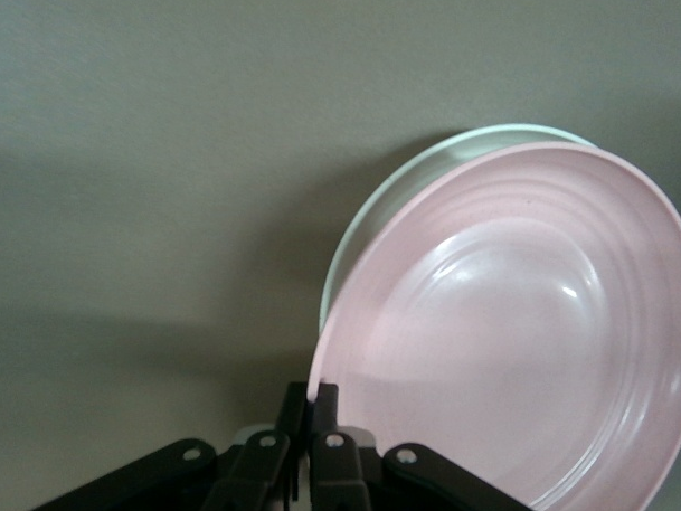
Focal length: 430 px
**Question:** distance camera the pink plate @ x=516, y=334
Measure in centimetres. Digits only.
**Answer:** 19.4

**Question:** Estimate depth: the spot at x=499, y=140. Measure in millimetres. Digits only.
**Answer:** 216

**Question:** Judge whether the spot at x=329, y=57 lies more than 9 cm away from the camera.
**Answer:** yes

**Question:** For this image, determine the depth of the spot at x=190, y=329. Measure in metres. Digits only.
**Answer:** 0.219

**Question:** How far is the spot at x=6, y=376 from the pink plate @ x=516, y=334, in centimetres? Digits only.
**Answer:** 24.2

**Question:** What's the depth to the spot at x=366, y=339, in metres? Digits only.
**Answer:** 0.173

